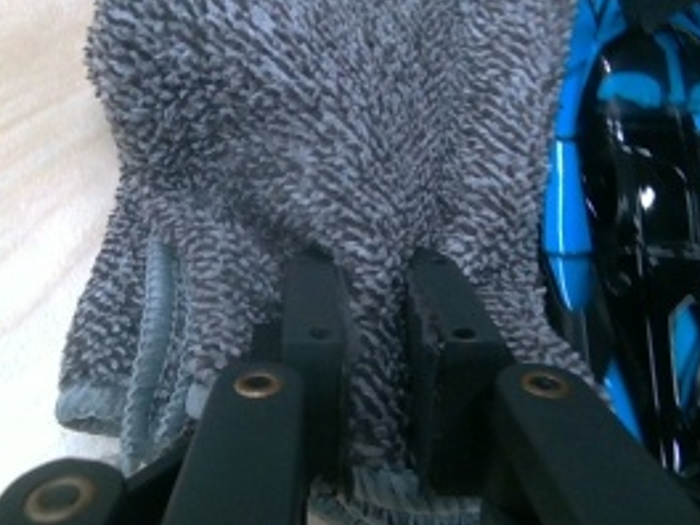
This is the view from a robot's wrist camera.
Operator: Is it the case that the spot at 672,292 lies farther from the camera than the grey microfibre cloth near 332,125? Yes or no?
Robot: yes
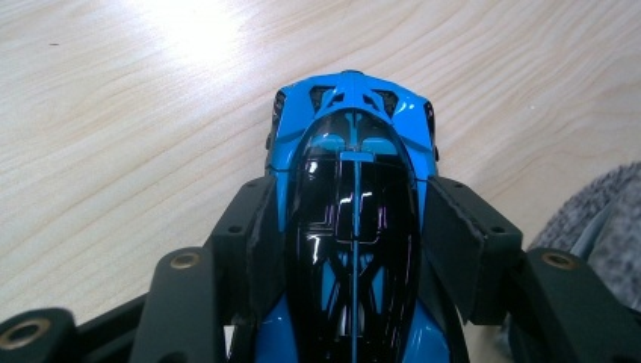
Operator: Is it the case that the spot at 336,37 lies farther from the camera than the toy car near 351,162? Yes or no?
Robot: yes
